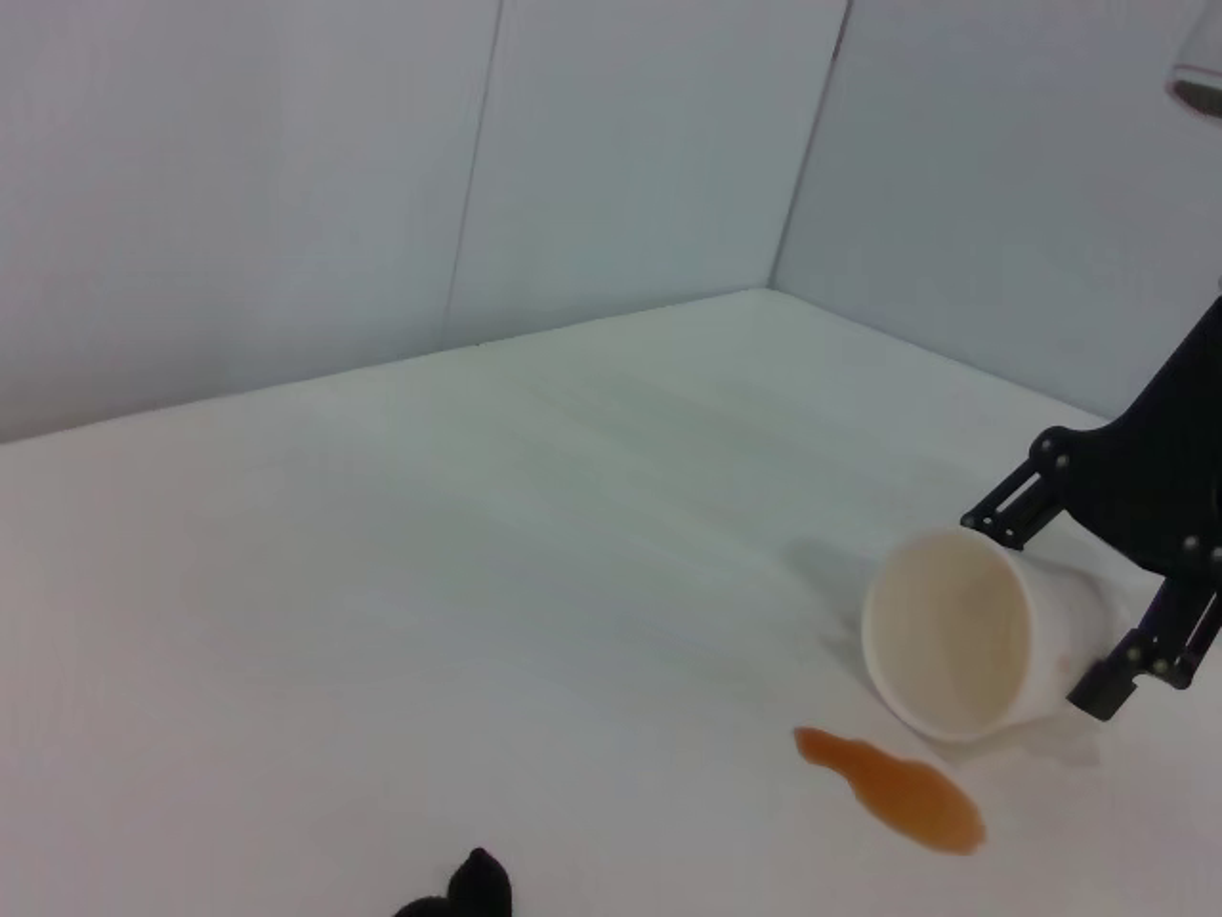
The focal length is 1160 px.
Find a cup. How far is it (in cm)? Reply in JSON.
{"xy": [982, 631], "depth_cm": 39.8}
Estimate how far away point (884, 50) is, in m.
0.846
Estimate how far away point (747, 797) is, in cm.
35.1
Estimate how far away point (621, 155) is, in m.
0.704
